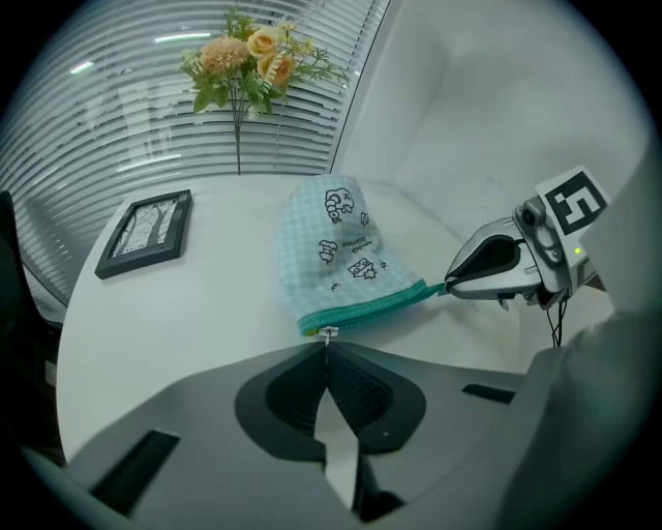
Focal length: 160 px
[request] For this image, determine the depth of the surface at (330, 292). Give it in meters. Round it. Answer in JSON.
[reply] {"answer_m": 0.15}
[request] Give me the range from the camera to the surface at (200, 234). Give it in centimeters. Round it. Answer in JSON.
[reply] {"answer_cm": 17}
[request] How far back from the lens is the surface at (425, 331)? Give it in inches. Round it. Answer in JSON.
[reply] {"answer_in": 6}
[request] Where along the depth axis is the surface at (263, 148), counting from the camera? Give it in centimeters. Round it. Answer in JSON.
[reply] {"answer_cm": 31}
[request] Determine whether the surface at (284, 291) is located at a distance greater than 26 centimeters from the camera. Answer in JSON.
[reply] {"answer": false}
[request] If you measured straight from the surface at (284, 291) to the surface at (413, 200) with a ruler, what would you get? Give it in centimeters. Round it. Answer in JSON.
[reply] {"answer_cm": 56}
